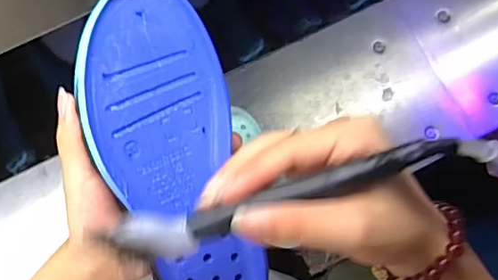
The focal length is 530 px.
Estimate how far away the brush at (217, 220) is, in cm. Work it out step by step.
Edges: (101, 239), (462, 144)
Real size parallel to the image plane: about 17.7 cm
Size in pixels = sqrt((462 - 101)^2 + (239 - 144)^2) = 373 px
Distance = focal length * real size / size in pixels = 530 * 17.7 / 373 = 25.2 cm
